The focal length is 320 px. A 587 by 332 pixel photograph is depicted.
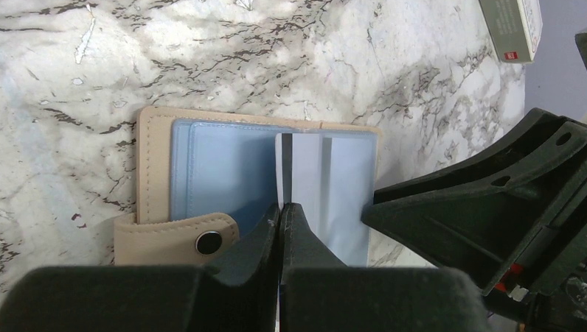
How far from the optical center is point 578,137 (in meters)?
0.143

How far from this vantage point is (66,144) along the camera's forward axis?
0.357 feet

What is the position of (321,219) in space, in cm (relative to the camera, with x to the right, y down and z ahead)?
(1.7, 3.2, 19.0)

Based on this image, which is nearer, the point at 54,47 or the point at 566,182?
the point at 54,47

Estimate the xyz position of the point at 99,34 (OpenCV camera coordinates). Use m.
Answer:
(-0.067, -0.046, 0.112)

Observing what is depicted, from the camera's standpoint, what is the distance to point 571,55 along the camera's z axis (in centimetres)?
45.7

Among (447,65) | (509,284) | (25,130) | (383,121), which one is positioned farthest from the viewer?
(447,65)

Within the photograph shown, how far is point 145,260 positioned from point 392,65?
204 mm

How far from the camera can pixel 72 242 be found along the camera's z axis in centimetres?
11.2

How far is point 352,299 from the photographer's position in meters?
0.031

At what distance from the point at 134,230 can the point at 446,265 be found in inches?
6.73

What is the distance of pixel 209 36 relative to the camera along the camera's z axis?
0.454 ft

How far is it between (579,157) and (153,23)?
0.641 feet

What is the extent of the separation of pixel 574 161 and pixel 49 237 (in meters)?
0.221

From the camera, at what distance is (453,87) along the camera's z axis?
1.017 feet

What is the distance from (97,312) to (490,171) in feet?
0.715

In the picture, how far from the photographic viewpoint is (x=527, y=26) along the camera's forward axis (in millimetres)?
340

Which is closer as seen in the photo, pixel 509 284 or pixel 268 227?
pixel 268 227

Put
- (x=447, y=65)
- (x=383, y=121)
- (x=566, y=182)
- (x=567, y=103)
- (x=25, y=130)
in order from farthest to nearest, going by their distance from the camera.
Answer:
(x=567, y=103), (x=447, y=65), (x=383, y=121), (x=566, y=182), (x=25, y=130)

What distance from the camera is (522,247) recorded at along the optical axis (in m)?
0.161

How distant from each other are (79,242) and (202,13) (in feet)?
0.333

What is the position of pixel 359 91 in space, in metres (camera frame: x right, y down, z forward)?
(0.044, -0.049, 0.212)

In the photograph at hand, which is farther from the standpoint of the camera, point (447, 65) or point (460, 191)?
point (447, 65)
